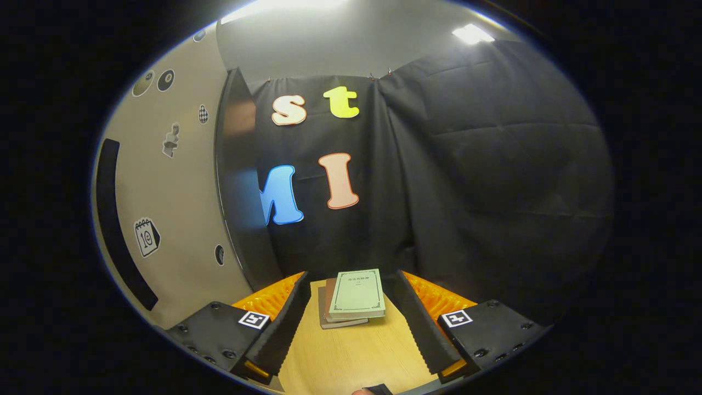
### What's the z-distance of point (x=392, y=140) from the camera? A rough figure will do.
33 inches

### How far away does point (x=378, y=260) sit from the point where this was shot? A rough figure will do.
35 inches

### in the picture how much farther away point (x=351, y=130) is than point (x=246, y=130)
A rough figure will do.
16 inches

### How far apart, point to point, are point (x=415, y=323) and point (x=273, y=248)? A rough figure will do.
32 inches

